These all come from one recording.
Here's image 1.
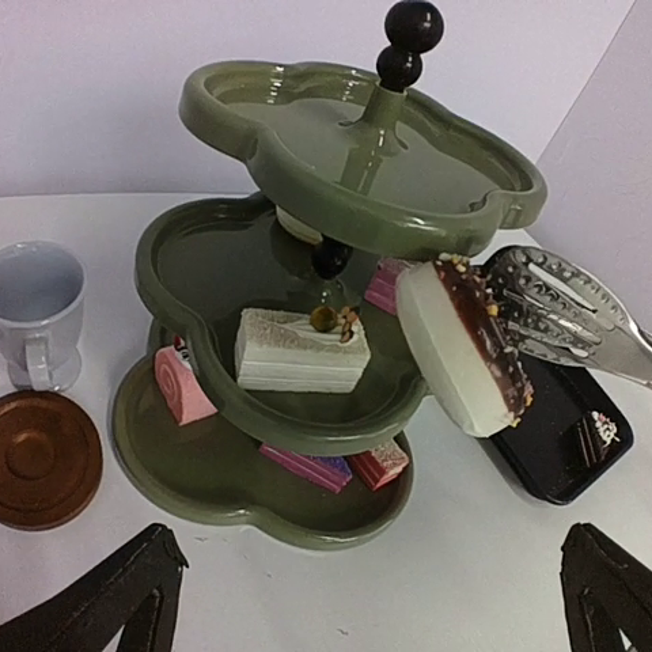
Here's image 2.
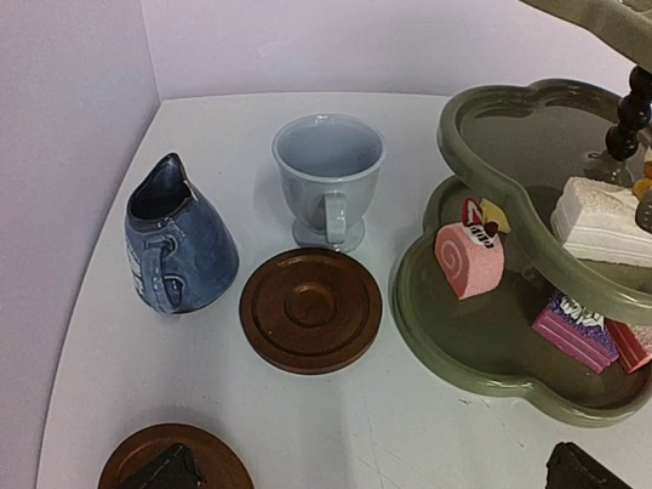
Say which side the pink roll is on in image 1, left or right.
Left

